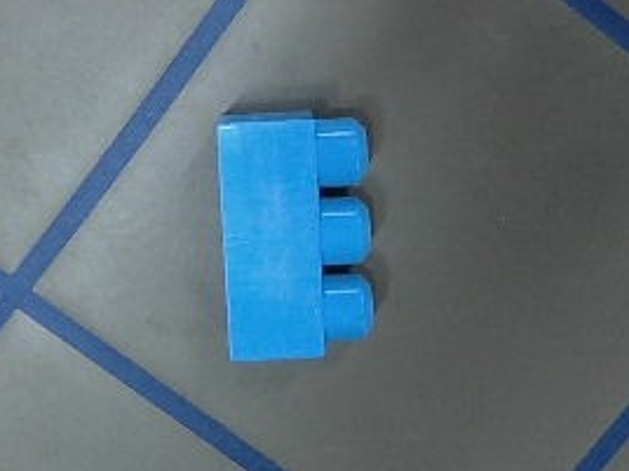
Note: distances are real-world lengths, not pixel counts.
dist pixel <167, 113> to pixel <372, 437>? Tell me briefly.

Straight-line distance, pixel <167, 113> to pixel <372, 437>: 163 millimetres.

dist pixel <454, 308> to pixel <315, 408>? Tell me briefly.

Straight-line distance, pixel <454, 308> to pixel <315, 408>: 73 millimetres.

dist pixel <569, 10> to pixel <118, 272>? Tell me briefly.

Straight-line distance, pixel <569, 10> to pixel <118, 272>: 214 millimetres.

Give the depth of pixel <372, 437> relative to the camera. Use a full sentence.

Pixel <372, 437> lies at roughly 474 millimetres from the camera.

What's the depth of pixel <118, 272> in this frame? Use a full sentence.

The z-distance from the camera to pixel <118, 272> is 455 millimetres.

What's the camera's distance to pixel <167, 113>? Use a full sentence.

The scene depth at pixel <167, 113> is 441 millimetres.

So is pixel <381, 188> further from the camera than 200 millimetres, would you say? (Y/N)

Y

